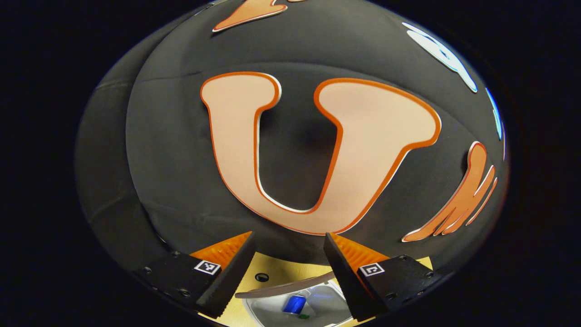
So is point (x=246, y=257) further from the camera than 2 in, would you say? Reply YES or NO.
YES
How far away from the viewer does point (x=178, y=181) sit, in inches? Digits only.
9.4
closest to cam between point (x=196, y=219) and point (x=291, y=187)?
point (x=291, y=187)
Could you tell me how far apart point (x=178, y=181) and point (x=196, y=219) really are, in inches? Digits only.
4.6
Guess how far point (x=393, y=116) is from the lens. Answer in inches. Digits only.
4.2
Need depth of point (x=343, y=213) from the camera. Answer in inches. Digits only.
7.2
